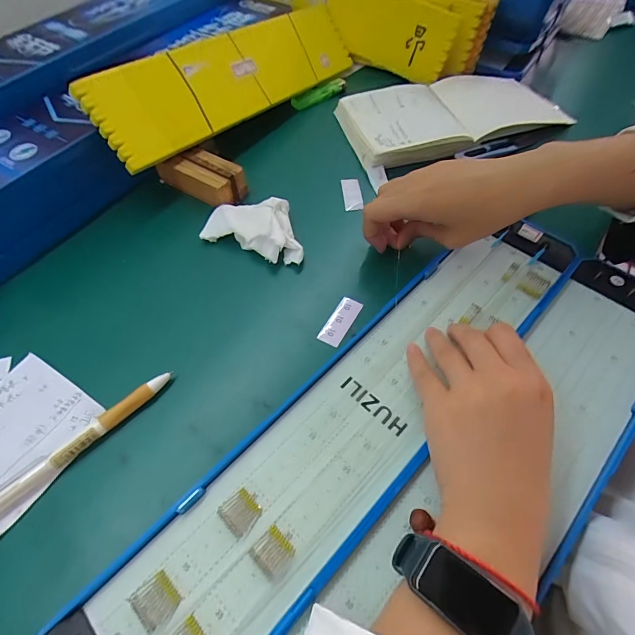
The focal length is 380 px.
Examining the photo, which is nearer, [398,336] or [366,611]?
[366,611]

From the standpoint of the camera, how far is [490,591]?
0.538 feet

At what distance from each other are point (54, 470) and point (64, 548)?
9.7 centimetres

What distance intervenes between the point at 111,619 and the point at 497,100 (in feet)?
2.042

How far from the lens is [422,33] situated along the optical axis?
477mm

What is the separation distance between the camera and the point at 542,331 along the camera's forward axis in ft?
0.965

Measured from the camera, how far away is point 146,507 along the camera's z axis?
0.341 m

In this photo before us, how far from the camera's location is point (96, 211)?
0.379 m

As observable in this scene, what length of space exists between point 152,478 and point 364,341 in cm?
23.6

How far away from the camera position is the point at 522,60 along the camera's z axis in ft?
1.705

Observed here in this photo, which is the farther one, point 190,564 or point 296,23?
point 296,23

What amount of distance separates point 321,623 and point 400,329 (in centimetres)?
19.1

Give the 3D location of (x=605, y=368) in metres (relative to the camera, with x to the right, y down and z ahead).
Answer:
(0.207, 0.037, 0.275)

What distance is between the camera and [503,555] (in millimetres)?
175

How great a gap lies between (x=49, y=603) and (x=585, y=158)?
0.495m

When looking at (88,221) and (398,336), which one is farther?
(88,221)

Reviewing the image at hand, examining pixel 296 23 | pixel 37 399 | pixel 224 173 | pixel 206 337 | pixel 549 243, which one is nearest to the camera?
pixel 37 399

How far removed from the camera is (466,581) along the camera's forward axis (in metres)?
0.168

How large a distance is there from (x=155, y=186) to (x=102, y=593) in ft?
1.183

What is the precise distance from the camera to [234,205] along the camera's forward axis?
379mm

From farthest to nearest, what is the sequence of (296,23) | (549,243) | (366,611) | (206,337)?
(296,23) → (206,337) → (549,243) → (366,611)

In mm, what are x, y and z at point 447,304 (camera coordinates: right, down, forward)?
(106, -10, 312)

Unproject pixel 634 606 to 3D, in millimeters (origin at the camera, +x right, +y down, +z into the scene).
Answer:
(145, 133, 175)
